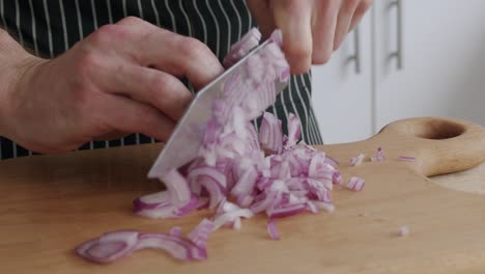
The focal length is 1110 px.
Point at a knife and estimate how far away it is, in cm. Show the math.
Location: (197, 121)
Endpoints: (151, 177), (265, 40)
Apparent size = √((265 - 151)² + (177 - 40)²) = 178 px
Real size ≈ 11.8 cm
Depth = focal length · real size / apparent size = 1110 · 11.8 / 178 = 73.6 cm
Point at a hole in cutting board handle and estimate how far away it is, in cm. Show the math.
Location: (437, 130)
Endpoints: (414, 130), (464, 130)
Apparent size = 464 - 414 = 50 px
Real size ≈ 4.2 cm
Depth = focal length · real size / apparent size = 1110 · 4.2 / 50 = 93.2 cm
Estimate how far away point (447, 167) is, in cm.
85.0
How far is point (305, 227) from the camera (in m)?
0.728
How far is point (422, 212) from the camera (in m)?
0.740
